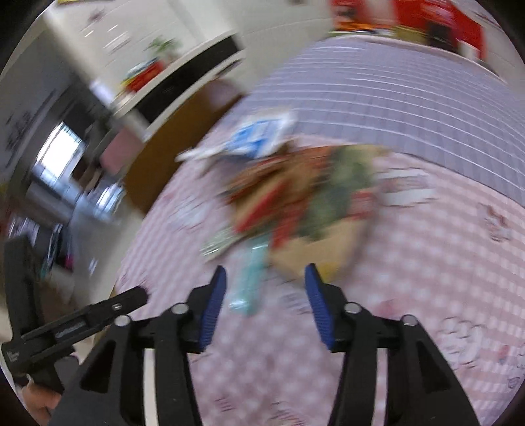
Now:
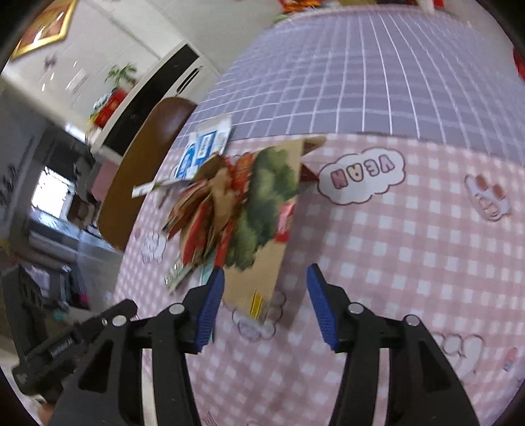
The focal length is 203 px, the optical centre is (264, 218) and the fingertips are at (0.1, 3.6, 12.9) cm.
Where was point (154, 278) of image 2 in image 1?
[185, 245]
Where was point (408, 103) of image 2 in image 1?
[443, 138]
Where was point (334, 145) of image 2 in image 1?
[386, 158]
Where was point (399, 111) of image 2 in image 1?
[437, 143]
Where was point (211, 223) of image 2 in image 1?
[281, 196]
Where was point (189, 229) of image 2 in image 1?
[252, 199]
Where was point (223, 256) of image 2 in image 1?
[287, 228]
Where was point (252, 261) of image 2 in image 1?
[317, 236]
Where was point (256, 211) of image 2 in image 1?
[328, 195]
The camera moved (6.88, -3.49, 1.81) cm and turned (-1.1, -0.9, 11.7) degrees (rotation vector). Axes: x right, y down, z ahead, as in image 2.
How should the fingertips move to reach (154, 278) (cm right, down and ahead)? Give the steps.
In image 1: (185, 245)
Lens distortion: too large to triangulate
Depth ≈ 28.8 cm
Right of the camera ≈ -18.2 cm
Down from the camera ≈ 9.9 cm
From the fingertips = (right, down, depth) - fingertips = (-18.2, 9.9, 28.8) - (0.1, 3.6, 12.9) = (-18.3, 6.3, 15.9) cm
If I closed now, would that point be between the fingertips? no
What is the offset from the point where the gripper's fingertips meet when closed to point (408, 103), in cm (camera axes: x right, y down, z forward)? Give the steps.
In image 1: (443, 138)
Lens distortion: too large to triangulate
Depth ≈ 17.7 cm
Right of the camera ≈ 18.3 cm
Down from the camera ≈ -14.7 cm
From the fingertips = (right, down, depth) - fingertips = (18.3, -14.7, 17.7) - (0.1, 3.6, 12.9) = (18.2, -18.3, 4.8) cm
If I closed now, would that point be between the fingertips? no
